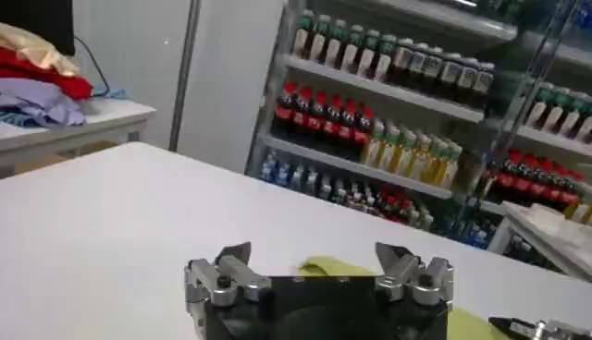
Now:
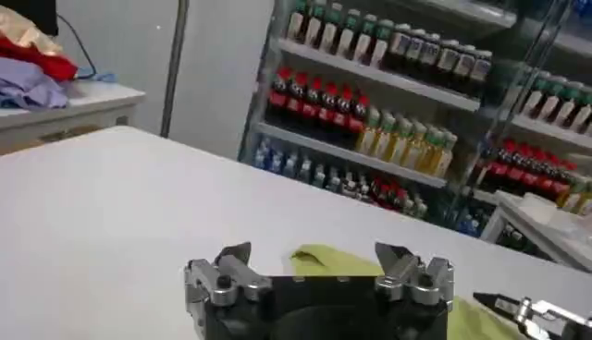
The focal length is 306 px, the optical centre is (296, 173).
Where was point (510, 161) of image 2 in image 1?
[516, 171]
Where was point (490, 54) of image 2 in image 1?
[492, 67]
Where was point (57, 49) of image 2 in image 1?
[75, 69]
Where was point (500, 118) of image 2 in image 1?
[505, 129]
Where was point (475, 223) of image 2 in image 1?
[483, 233]
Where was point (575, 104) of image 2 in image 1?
[580, 115]
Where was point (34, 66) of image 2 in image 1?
[54, 87]
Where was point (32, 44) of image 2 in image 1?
[53, 66]
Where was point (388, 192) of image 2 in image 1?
[393, 203]
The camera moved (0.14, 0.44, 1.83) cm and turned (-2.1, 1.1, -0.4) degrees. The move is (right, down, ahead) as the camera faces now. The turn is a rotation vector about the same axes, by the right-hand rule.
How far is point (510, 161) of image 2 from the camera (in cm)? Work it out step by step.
In image 1: (516, 171)
Lens distortion: small
With the camera's turn undone = (516, 171) rotated by (2.1, -1.1, 0.4) degrees = (507, 161)
Disparity in x = 507 − 510 = -3 px, too small to triangulate
Depth ≈ 137.2 cm
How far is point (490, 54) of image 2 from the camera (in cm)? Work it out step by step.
In image 1: (492, 67)
Lens distortion: small
With the camera's turn undone = (492, 67) rotated by (2.1, -1.1, 0.4) degrees = (487, 57)
Disparity in x = 487 − 490 = -3 px, too small to triangulate
Depth ≈ 126.9 cm
